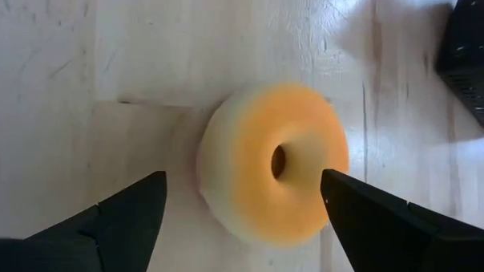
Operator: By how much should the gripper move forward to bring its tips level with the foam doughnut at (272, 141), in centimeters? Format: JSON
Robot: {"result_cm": 1.7}
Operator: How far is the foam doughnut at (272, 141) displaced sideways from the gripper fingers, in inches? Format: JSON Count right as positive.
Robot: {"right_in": 0.4}
